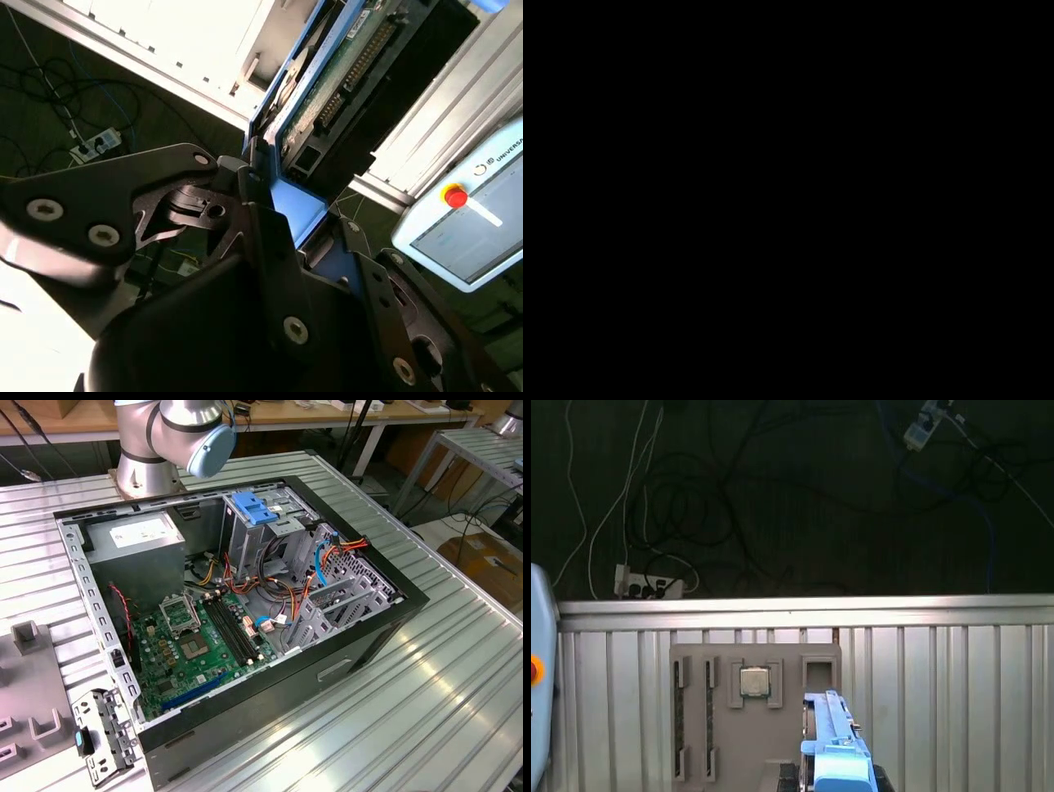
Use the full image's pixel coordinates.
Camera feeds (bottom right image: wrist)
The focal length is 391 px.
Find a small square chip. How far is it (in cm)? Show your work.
Position in the image: (755, 682)
Endpoints: (754, 667), (754, 696)
Span in pixels = 696 - 667 = 29 px
Actual span ≈ 3.5 cm
Distance = focal length · actual span / span in pixels = 391 · 3.5 / 29 = 47.2 cm
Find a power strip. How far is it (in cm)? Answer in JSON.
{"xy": [643, 582], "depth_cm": 127.1}
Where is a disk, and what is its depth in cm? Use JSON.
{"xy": [835, 769], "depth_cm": 12.3}
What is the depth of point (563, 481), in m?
1.306
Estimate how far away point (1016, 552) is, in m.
1.294
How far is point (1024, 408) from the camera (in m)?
1.275
